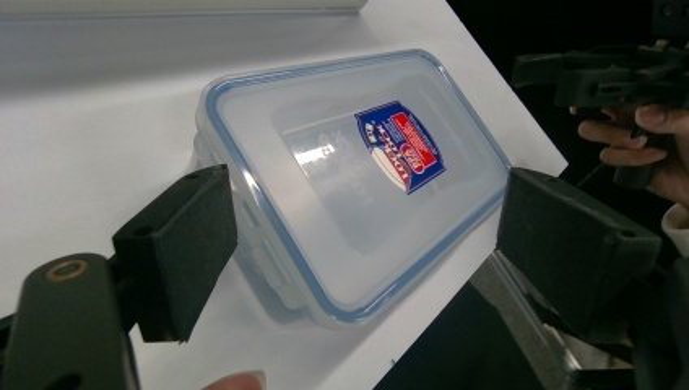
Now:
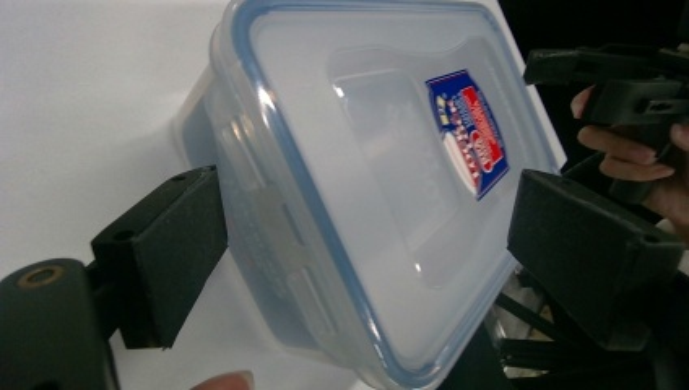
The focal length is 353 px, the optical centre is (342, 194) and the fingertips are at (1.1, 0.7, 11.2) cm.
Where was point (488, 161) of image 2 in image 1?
[419, 165]
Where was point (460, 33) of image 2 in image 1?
[394, 74]
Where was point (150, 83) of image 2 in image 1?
[169, 147]
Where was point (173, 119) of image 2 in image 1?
[186, 168]
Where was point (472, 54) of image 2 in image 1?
[405, 88]
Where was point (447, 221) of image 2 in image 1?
[377, 210]
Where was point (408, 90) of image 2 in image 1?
[339, 122]
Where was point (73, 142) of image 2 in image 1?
[122, 190]
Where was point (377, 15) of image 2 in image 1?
[314, 77]
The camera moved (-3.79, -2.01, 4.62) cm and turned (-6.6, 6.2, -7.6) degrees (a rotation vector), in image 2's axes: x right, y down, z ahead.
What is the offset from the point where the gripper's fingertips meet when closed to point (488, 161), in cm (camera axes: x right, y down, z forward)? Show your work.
Same point in image 1: (419, 165)
Lens distortion: small
Without the rotation = (419, 165) rotated by (6.6, -6.2, 7.6) degrees = (386, 132)
Shift in x = 386 − 488 = -102 px
Pixels from centre = 386 − 342 = 44 px
Depth = (focal length × move right − pixels from centre × move ahead) ÷ shift = (353 × (-3.79) − 44 × 4.62) ÷ (-102) = (-1337.87 − 203.28) ÷ (-102) = -1541.15 ÷ (-102) = 15.1 cm
Right of the camera = (x − centre x) × depth ÷ focal length = (488 − 342) × 15.1 ÷ 353 = 6.2 cm
Down from the camera = (y − centre y) × depth ÷ focal length = (161 − 194) × 15.1 ÷ 353 = -1.4 cm
From the fingertips = (right, down, depth) − fingertips = (6.2, -1.4, 15.1) − (1.1, 0.7, 11.2) = (5.1, -2.1, 3.9) cm
Would the fingertips close on that exact spot? no
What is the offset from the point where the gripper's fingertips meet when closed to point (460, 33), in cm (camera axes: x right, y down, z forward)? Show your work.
Same point in image 1: (394, 74)
Lens distortion: small
Without the rotation = (394, 74) rotated by (6.6, -6.2, 7.6) degrees = (376, 34)
Shift in x = 376 − 460 = -84 px
Pixels from centre = 376 − 342 = 34 px
Depth = (focal length × move right − pixels from centre × move ahead) ÷ shift = (353 × (-3.79) − 34 × 4.62) ÷ (-84) = (-1337.87 − 157.08) ÷ (-84) = -1494.95 ÷ (-84) = 17.8 cm
Right of the camera = (x − centre x) × depth ÷ focal length = (460 − 342) × 17.8 ÷ 353 = 6.0 cm
Down from the camera = (y − centre y) × depth ÷ focal length = (33 − 194) × 17.8 ÷ 353 = -8.1 cm
From the fingertips = (right, down, depth) − fingertips = (6.0, -8.1, 17.8) − (1.1, 0.7, 11.2) = (4.9, -8.8, 6.6) cm
Would the fingertips close on that exact spot? no
